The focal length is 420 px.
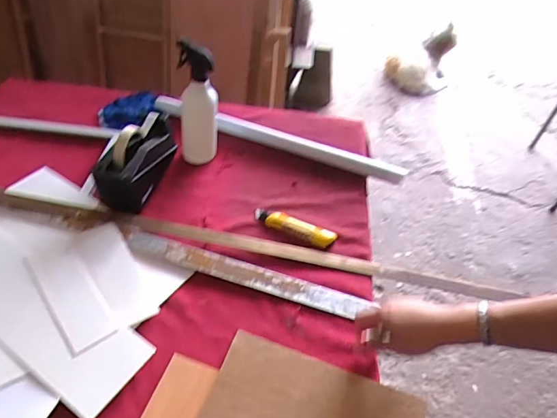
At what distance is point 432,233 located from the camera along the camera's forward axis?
187.1 cm

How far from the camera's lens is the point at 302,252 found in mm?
727

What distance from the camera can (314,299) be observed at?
0.671 metres

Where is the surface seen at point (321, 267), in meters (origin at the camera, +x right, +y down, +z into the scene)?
(0.073, 0.100, 0.716)

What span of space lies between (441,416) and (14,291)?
1258 mm

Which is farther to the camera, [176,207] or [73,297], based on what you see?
[176,207]

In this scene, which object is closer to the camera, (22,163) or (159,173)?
(159,173)

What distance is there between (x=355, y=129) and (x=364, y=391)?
620 millimetres

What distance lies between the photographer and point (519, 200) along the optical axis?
210.7 cm

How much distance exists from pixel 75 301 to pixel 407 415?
0.495 metres

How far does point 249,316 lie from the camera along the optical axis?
2.100ft

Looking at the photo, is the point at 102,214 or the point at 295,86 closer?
the point at 102,214

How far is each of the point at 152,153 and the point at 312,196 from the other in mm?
323

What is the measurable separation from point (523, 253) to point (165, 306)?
1731 mm

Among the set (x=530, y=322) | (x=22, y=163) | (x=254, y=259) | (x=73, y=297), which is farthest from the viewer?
(x=22, y=163)

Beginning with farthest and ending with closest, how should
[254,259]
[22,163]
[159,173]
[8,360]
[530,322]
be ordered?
[22,163] → [159,173] → [254,259] → [8,360] → [530,322]

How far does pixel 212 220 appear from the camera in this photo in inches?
30.55

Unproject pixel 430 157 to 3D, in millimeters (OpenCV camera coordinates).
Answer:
(812, -274, 2274)

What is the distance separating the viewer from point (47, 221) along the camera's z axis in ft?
2.385

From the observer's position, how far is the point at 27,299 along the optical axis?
2.016 ft

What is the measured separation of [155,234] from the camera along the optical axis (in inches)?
28.46

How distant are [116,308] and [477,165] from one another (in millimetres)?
2112

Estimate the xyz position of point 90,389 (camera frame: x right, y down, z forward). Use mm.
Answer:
(-245, 234, 538)
